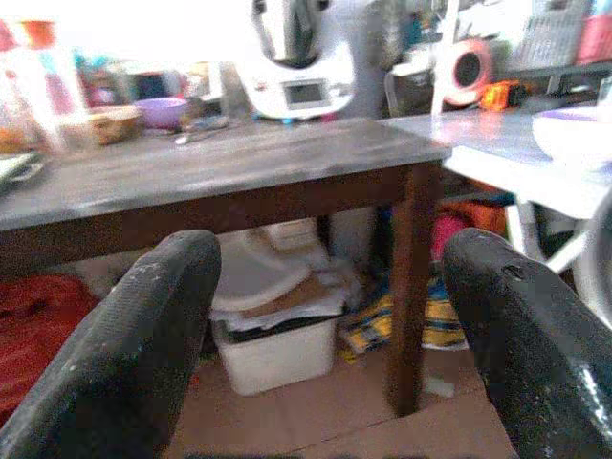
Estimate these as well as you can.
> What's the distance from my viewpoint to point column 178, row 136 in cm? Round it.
Point column 178, row 136 sits 83 centimetres from the camera.
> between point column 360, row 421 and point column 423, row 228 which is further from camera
When point column 360, row 421 and point column 423, row 228 are compared by camera distance, the farther is point column 360, row 421.
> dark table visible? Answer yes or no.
yes
